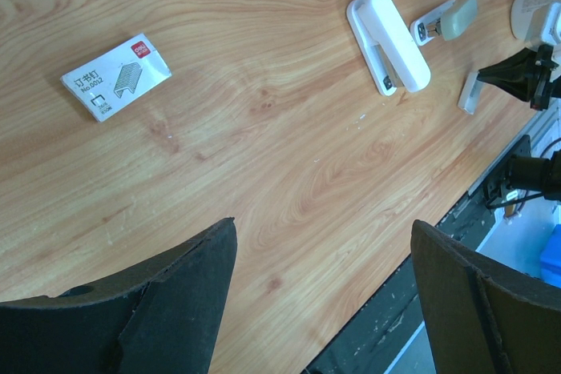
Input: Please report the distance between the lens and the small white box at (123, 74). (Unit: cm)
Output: 20.9 cm
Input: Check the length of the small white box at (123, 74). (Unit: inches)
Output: 2.1 in
